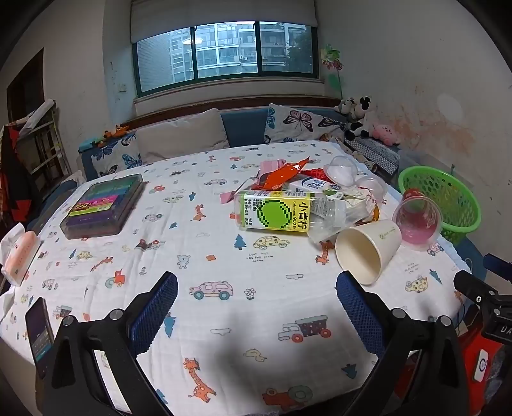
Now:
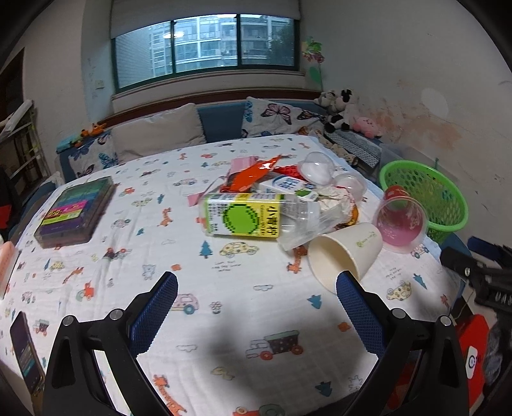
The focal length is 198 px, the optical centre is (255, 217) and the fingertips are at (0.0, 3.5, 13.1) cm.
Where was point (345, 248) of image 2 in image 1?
[370, 238]
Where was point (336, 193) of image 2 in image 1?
[359, 193]
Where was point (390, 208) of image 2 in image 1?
[408, 210]
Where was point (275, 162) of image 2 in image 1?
[303, 164]
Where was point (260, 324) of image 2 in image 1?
[292, 309]
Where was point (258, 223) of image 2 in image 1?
[290, 218]
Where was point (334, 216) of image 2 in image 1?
[358, 214]
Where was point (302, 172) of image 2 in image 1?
[329, 174]
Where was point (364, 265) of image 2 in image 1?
[386, 257]
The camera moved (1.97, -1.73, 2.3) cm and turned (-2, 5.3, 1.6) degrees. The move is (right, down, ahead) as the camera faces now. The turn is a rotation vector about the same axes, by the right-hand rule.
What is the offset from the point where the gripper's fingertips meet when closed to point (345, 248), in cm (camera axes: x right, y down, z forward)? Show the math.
In image 1: (370, 238)
Lens distortion: large, but it mostly cancels out here
With the camera's turn undone = (370, 238) rotated by (2, -5.3, -1.6) degrees = (347, 227)
Disparity in y = 227 - 248 = -21 px
Pixels from centre = 227 - 217 = 10 px
Depth = (focal length * move down - pixels from centre * move ahead) / disparity = (198 * (-1.73) - 10 * 2.3) / (-21) = (-342.54 - 23) / (-21) = -365.54 / (-21) = 17.4 cm
Right of the camera ~ 8.7 cm
Down from the camera ~ 2.9 cm
Offset = (right, down, depth) - fingertips = (8.7, 2.9, 17.4) - (0.0, 3.5, 13.1) = (8.7, -0.6, 4.3) cm
Between the fingers? no
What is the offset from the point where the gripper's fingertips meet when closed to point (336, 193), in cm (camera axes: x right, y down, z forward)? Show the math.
In image 1: (359, 193)
Lens distortion: too large to triangulate
Depth by eye ~ 26.9 cm
Right of the camera ~ 11.7 cm
Down from the camera ~ -3.5 cm
Offset = (right, down, depth) - fingertips = (11.7, -3.5, 26.9) - (0.0, 3.5, 13.1) = (11.7, -7.0, 13.8) cm
Between the fingers? no
